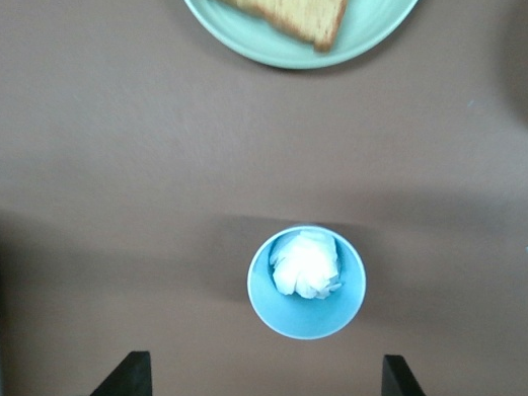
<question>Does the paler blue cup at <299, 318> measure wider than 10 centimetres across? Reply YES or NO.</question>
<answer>NO</answer>
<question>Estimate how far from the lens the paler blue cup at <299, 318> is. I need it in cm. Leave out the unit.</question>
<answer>29.0</answer>
